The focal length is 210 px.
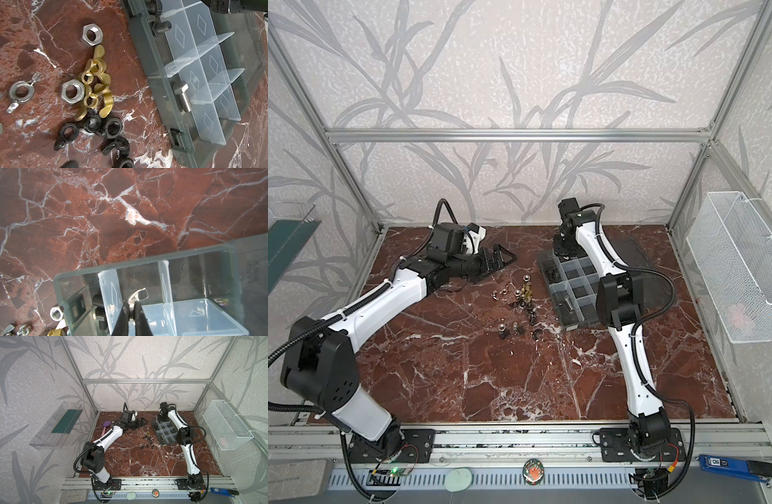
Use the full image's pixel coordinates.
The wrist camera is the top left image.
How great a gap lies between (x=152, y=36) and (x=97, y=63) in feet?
0.24

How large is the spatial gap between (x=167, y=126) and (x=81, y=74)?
147 mm

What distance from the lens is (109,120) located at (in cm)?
28.8

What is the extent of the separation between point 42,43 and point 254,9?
243 mm

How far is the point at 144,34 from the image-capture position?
0.934 ft

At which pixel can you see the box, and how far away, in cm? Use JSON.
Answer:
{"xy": [148, 59], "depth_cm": 30.4}

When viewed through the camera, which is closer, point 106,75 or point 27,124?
point 27,124

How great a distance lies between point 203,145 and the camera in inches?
14.44

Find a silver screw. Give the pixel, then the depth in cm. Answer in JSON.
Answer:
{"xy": [183, 98], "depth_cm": 35.4}

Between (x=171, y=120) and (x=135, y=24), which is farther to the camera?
(x=171, y=120)

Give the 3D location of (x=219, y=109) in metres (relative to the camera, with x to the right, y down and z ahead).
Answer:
(0.160, 0.046, 0.388)

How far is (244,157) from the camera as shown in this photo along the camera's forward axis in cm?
48.2

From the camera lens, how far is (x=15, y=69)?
0.25m

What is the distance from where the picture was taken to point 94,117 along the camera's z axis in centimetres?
28.6

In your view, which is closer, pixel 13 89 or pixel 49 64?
pixel 13 89

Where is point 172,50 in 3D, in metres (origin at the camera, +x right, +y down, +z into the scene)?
(0.065, -0.052, 0.350)

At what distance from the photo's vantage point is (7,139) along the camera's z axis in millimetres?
250

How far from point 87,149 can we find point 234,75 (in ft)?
0.87

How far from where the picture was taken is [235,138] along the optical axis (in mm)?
464
